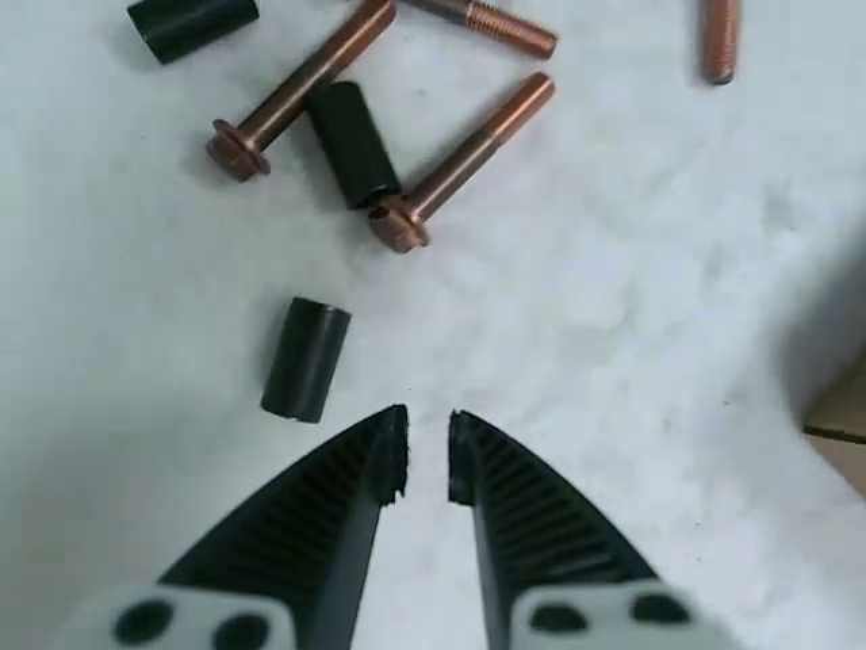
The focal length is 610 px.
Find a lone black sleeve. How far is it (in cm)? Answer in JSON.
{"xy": [307, 358], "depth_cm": 17.0}
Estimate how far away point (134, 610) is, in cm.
7.3
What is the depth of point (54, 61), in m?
0.180
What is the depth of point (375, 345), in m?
0.183
